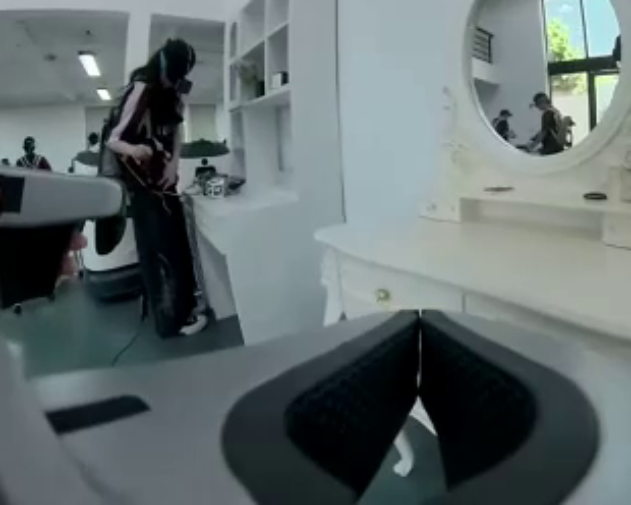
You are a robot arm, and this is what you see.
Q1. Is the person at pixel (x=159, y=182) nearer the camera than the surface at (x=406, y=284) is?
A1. No.

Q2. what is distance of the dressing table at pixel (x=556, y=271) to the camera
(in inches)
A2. 17.4

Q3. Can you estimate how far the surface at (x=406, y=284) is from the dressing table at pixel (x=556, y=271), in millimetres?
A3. 305

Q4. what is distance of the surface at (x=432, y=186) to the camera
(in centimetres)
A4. 97.4

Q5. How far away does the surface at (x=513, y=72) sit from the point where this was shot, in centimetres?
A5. 61.9

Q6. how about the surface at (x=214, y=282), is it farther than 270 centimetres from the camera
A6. No.

